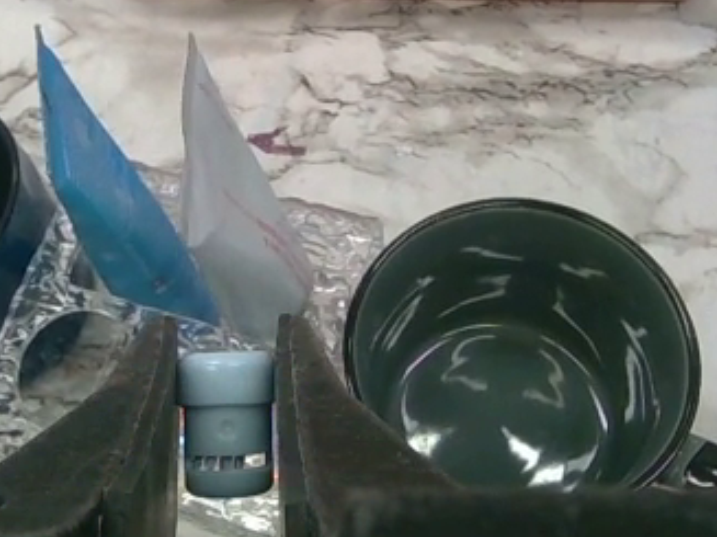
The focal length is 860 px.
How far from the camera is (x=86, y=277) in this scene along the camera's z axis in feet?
0.852

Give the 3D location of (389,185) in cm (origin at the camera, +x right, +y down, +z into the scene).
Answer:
(1.2, -3.5, 35.9)

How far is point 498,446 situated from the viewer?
0.298 meters

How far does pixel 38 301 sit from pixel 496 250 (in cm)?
14.0

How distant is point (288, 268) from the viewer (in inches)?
9.09

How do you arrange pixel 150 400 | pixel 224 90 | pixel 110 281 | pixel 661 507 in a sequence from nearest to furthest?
pixel 661 507, pixel 150 400, pixel 110 281, pixel 224 90

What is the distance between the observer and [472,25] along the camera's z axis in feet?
1.277

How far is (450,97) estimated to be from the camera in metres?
0.375

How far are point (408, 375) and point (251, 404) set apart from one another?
0.184 m

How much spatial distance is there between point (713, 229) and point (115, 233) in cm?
23.2

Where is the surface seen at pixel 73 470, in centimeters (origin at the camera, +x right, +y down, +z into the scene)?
(-2.8, 2.0, 8.3)

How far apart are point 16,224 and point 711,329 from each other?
246 millimetres

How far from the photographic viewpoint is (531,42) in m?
0.383

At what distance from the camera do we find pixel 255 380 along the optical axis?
12.5 cm

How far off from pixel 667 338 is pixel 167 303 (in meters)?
0.146

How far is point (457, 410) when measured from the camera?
0.993ft

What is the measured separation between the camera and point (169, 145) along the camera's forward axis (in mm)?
375

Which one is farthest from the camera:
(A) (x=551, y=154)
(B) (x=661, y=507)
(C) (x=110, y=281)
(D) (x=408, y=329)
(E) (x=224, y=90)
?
(E) (x=224, y=90)

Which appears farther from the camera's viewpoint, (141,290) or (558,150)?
(558,150)

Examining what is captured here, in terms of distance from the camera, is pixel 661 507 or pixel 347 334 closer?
pixel 661 507

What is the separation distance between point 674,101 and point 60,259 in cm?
25.5

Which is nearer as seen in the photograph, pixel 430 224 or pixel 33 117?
pixel 430 224

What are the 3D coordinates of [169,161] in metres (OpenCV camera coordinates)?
(-0.083, -0.047, 0.372)
